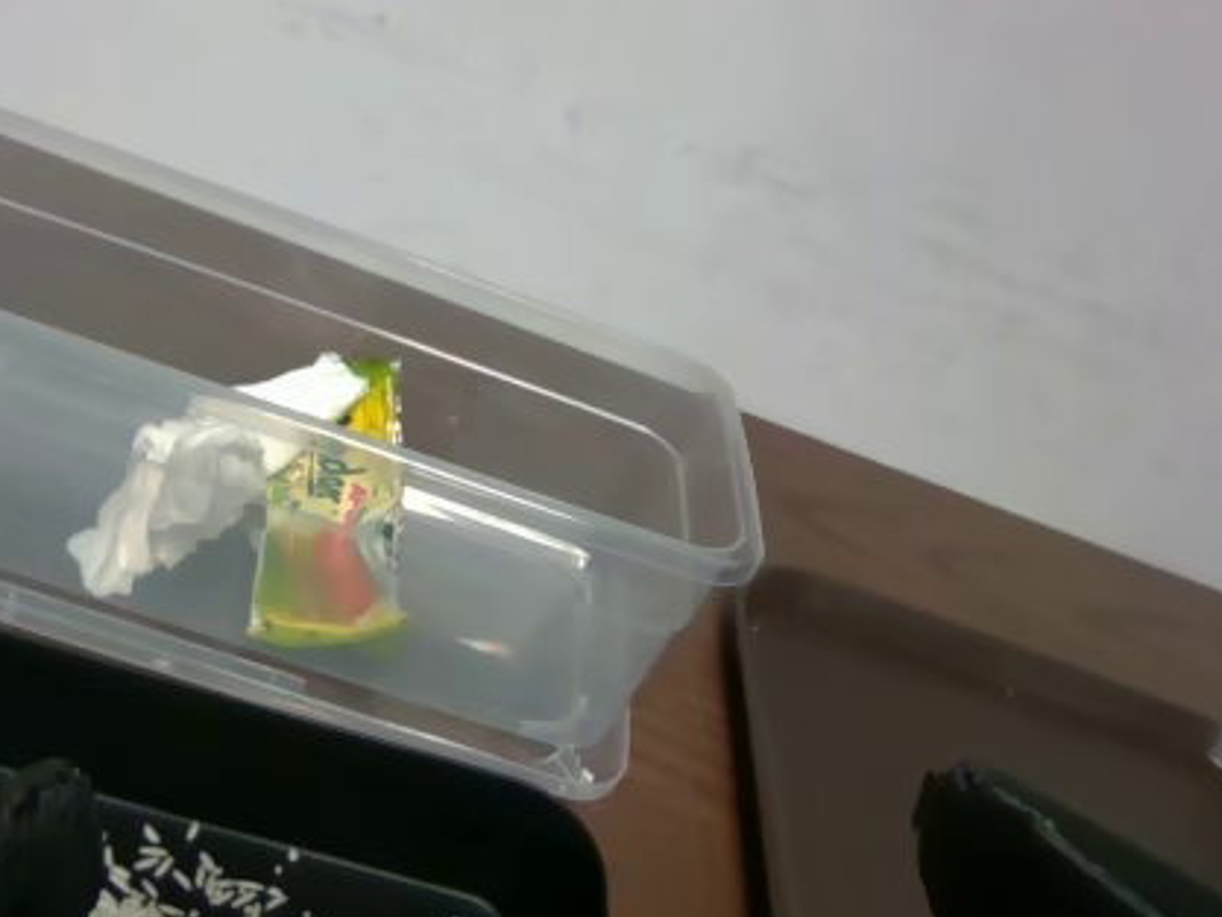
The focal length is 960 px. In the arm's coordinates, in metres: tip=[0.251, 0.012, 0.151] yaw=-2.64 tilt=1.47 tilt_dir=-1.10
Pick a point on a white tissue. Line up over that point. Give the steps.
White tissue: at (203, 461)
Where the gripper would land: below the picture
Error right in the picture ≈ -0.059 m
Error up in the picture ≈ 0.160 m
Picture right, in the arm's axes = (cos(yaw), sin(yaw)) = (cos(-2.64), sin(-2.64)) = (-0.877, -0.481)
Picture up, in the arm's axes = (-sin(yaw), cos(yaw)) = (0.481, -0.877)
Move = error right · picture right + error up · picture up = -0.059 · (-0.877, -0.481) + 0.160 · (0.481, -0.877) = (0.129, -0.112) m
Goal = tip + move = (0.251, 0.012) + (0.129, -0.112) = (0.380, -0.100) m
Distance to move = √(0.129² + (-0.112)²) = 0.171 m
Lined up to begin with (within 0.02 m)? 0.171 ≥ 0.02, so no
